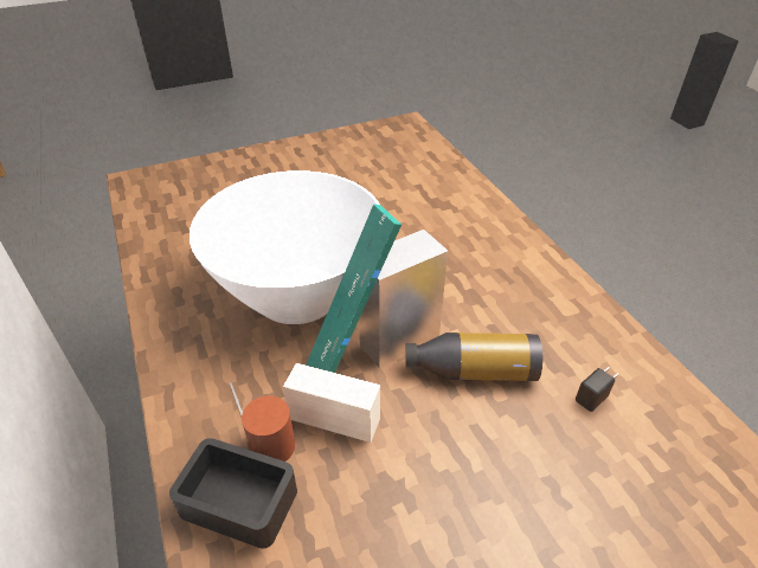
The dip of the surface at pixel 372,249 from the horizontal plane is 64 degrees.
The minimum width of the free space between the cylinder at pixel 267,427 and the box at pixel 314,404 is 1.4 cm.
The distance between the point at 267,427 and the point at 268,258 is 32.9 cm.
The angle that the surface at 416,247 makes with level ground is 0 degrees.
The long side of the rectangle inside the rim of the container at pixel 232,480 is 9.4 cm.
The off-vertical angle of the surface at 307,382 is 90 degrees.
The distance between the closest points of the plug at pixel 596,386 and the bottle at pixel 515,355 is 4.6 cm.
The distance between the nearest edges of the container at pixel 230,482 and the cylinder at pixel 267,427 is 0.8 cm.
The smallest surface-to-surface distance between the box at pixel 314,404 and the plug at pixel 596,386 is 23.9 cm.
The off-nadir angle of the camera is 47 degrees.
